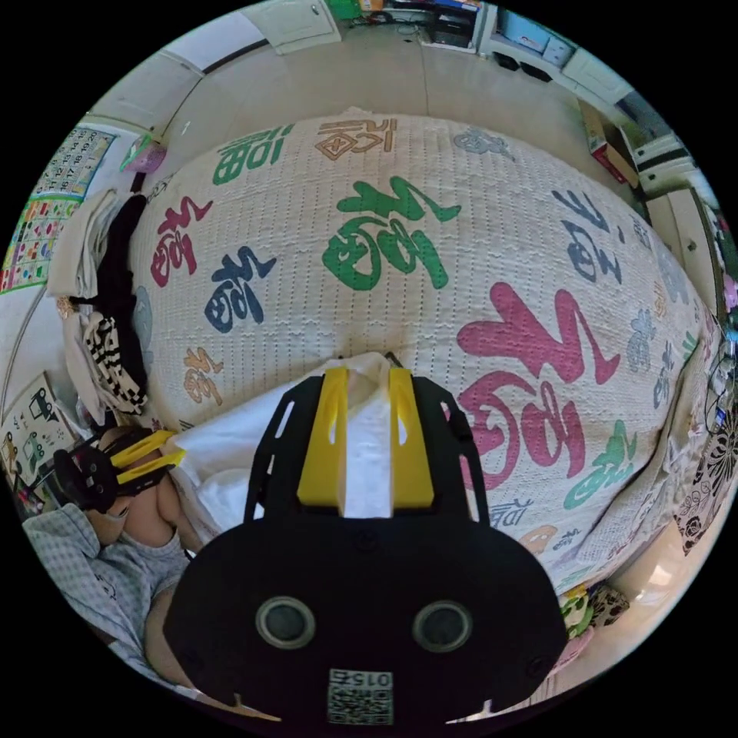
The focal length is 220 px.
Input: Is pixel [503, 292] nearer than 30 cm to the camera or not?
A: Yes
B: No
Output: A
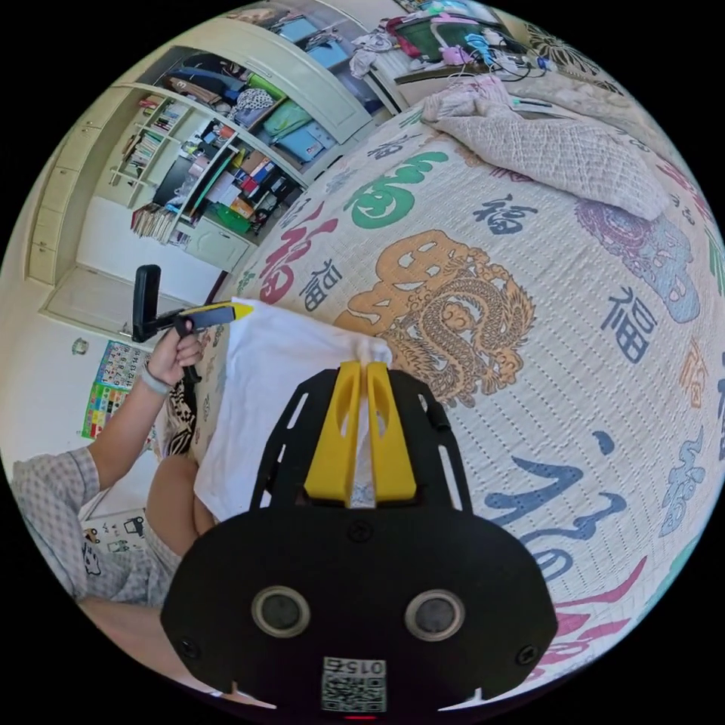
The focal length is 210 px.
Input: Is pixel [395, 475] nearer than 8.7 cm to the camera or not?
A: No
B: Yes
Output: B
